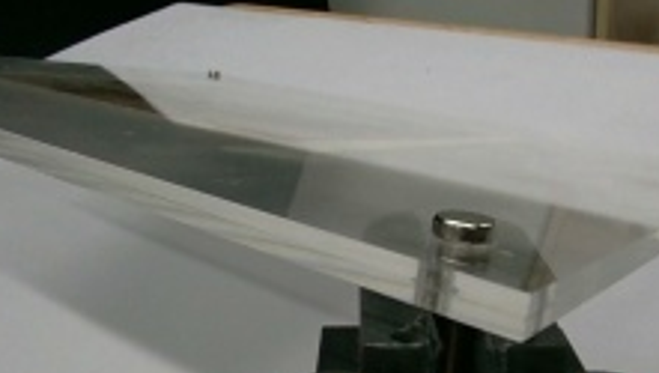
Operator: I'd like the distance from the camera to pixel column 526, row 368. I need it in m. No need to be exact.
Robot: Depth: 0.07 m.
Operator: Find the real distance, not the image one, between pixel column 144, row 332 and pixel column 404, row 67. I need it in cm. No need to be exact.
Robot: About 24 cm.
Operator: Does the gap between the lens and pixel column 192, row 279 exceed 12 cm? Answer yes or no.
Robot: yes
